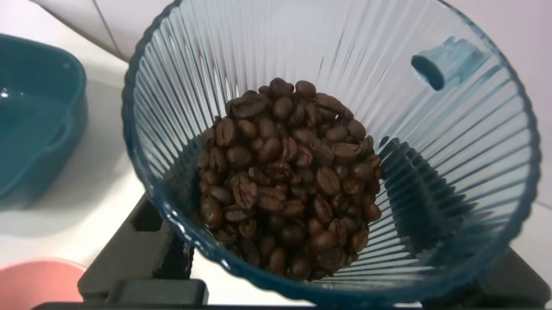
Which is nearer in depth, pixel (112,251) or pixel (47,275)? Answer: pixel (112,251)
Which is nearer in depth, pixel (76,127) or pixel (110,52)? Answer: pixel (76,127)
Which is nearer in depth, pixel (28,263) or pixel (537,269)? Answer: pixel (28,263)
